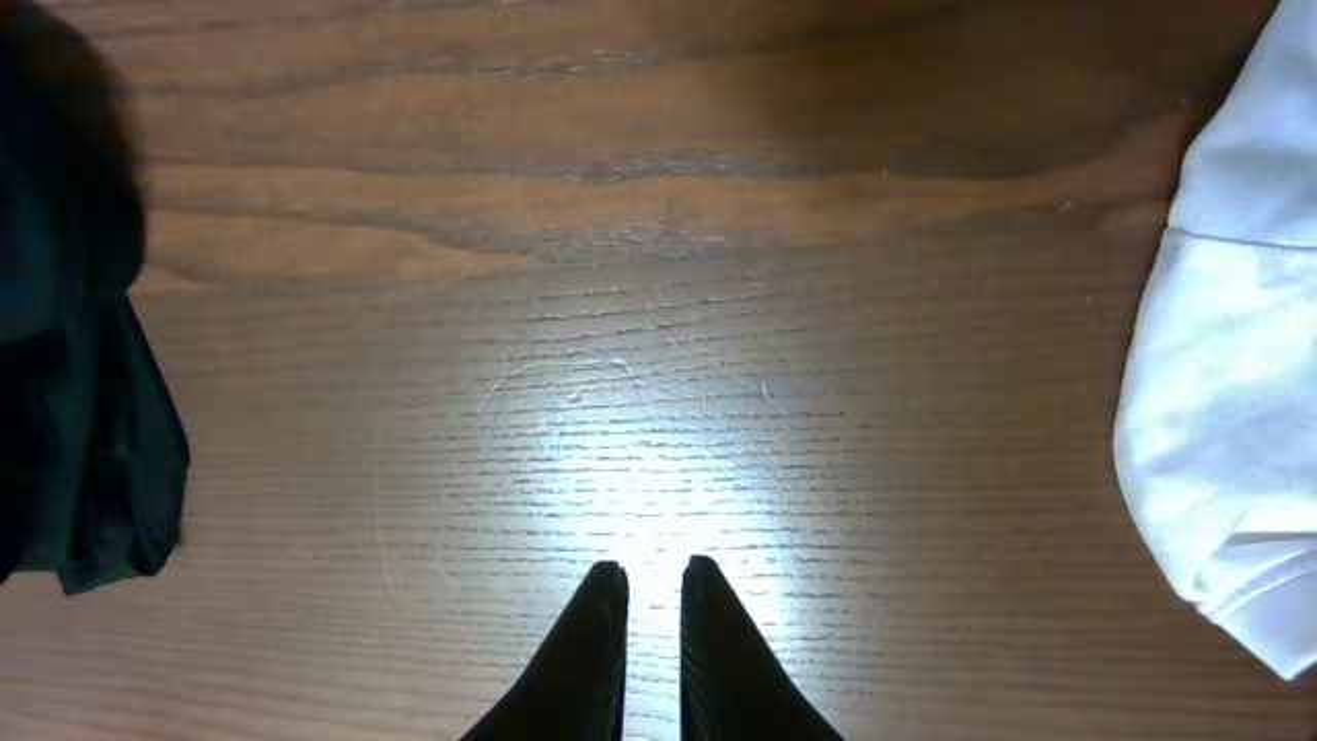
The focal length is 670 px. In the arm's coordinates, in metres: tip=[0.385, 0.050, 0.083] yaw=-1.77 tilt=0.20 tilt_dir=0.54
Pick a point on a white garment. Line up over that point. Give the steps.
White garment: pixel (1233, 412)
Where the gripper would land: (700, 401)
Gap right in the picture: about 0.122 m
Gap up in the picture: about 0.009 m
Picture right, in the arm's axes = (cos(yaw), sin(yaw)) = (cos(-1.77), sin(-1.77)) = (-0.198, -0.980)
Picture up, in the arm's axes = (-sin(yaw), cos(yaw)) = (0.980, -0.198)
Move = gap right * picture right + gap up * picture up = 0.122 * (-0.198, -0.980) + 0.009 * (0.980, -0.198) = (-0.015, -0.121) m
Goal = tip + move = (0.385, 0.050) + (-0.015, -0.121) = (0.370, -0.071) m
Length of the move = sqrt((-0.015)^2 + (-0.121)^2) = 0.122 m
Lined up before the move (within 0.02 m)? 0.122 >= 0.02, so no
